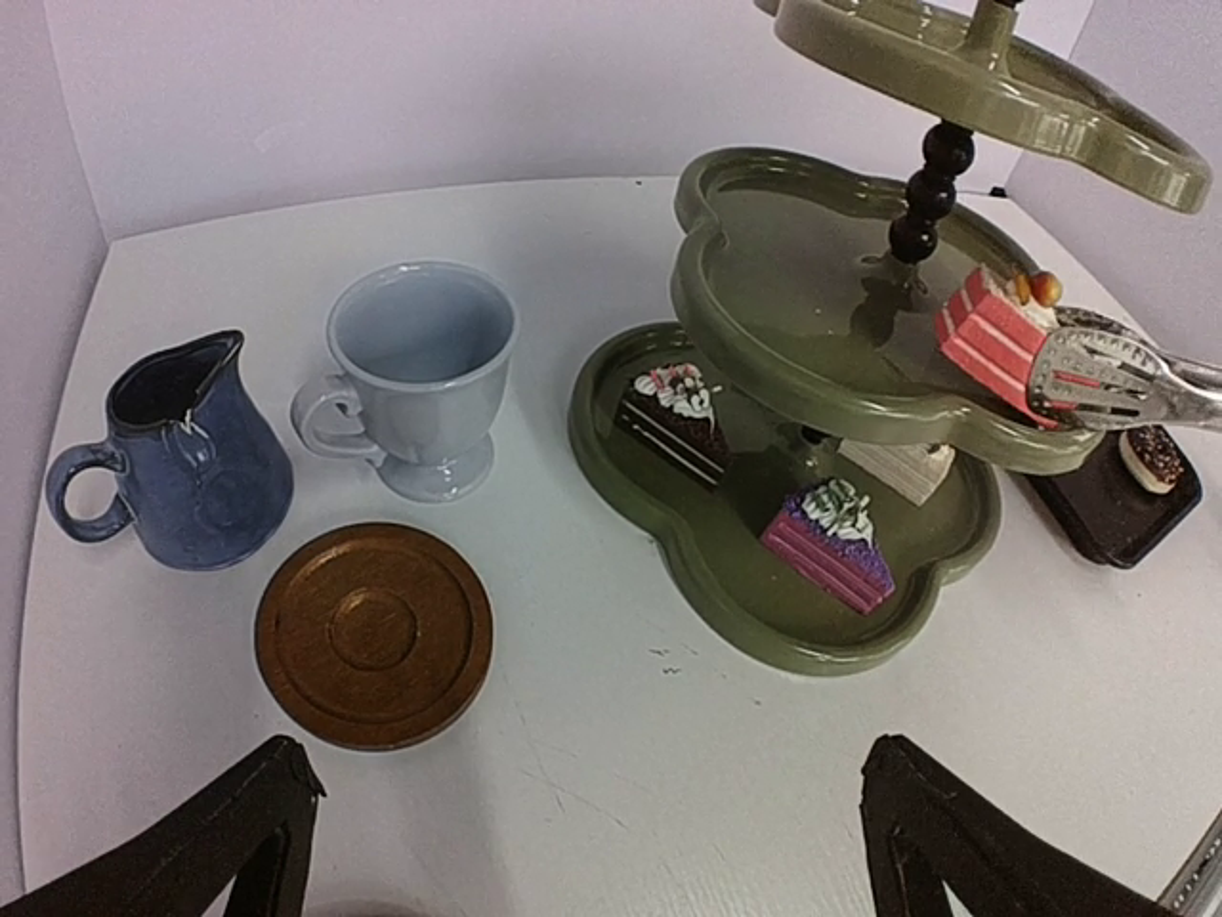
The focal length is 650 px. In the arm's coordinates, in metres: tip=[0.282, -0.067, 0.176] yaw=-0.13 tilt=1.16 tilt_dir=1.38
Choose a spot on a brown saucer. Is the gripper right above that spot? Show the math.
Brown saucer: pixel (373, 633)
Where the gripper would land: (526, 860)
Offset right in the image ≈ -0.074 m
Offset up in the image ≈ 0.093 m
Image right, in the arm's axes = (cos(yaw), sin(yaw)) = (cos(-0.13), sin(-0.13)) = (0.992, -0.130)
Image up, in the arm's axes = (-sin(yaw), cos(yaw)) = (0.130, 0.992)
Move = offset right · image right + offset up · image up = -0.074 · (0.992, -0.130) + 0.093 · (0.130, 0.992) = (-0.061, 0.102) m
Target = tip + move = (0.282, -0.067) + (-0.061, 0.102) = (0.221, 0.035) m
Distance to move = √((-0.061)² + 0.102²) = 0.119 m
Lined up (within 0.02 m)? 0.119 ≥ 0.02, so no
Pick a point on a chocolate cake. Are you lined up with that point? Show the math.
Chocolate cake: pixel (673, 411)
Where the gripper would land: (526, 860)
Offset right in the image ≈ 0.063 m
Offset up in the image ≈ 0.216 m
Image right, in the arm's axes = (cos(yaw), sin(yaw)) = (cos(-0.13), sin(-0.13)) = (0.992, -0.130)
Image up, in the arm's axes = (-sin(yaw), cos(yaw)) = (0.130, 0.992)
Move = offset right · image right + offset up · image up = 0.063 · (0.992, -0.130) + 0.216 · (0.130, 0.992) = (0.091, 0.206) m
Target = tip + move = (0.282, -0.067) + (0.091, 0.206) = (0.373, 0.139) m
Distance to move = √(0.091² + 0.206²) = 0.225 m
Lined up (within 0.02 m)? 0.225 ≥ 0.02, so no
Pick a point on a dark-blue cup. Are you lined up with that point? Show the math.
Dark-blue cup: pixel (182, 469)
Where the gripper would land: (526, 860)
Offset right in the image ≈ -0.165 m
Offset up in the image ≈ 0.132 m
Image right, in the arm's axes = (cos(yaw), sin(yaw)) = (cos(-0.13), sin(-0.13)) = (0.992, -0.130)
Image up, in the arm's axes = (-sin(yaw), cos(yaw)) = (0.130, 0.992)
Move = offset right · image right + offset up · image up = -0.165 · (0.992, -0.130) + 0.132 · (0.130, 0.992) = (-0.147, 0.152) m
Target = tip + move = (0.282, -0.067) + (-0.147, 0.152) = (0.135, 0.085) m
Distance to move = √((-0.147)² + 0.152²) = 0.211 m
Lined up (within 0.02 m)? 0.211 ≥ 0.02, so no
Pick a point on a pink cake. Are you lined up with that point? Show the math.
Pink cake: pixel (990, 335)
Where the gripper would land: (526, 860)
Offset right in the image ≈ 0.145 m
Offset up in the image ≈ 0.143 m
Image right, in the arm's axes = (cos(yaw), sin(yaw)) = (cos(-0.13), sin(-0.13)) = (0.992, -0.130)
Image up, in the arm's axes = (-sin(yaw), cos(yaw)) = (0.130, 0.992)
Move = offset right · image right + offset up · image up = 0.145 · (0.992, -0.130) + 0.143 · (0.130, 0.992) = (0.162, 0.123) m
Target = tip + move = (0.282, -0.067) + (0.162, 0.123) = (0.444, 0.056) m
Distance to move = √(0.162² + 0.123²) = 0.203 m
Lined up (within 0.02 m)? 0.203 ≥ 0.02, so no
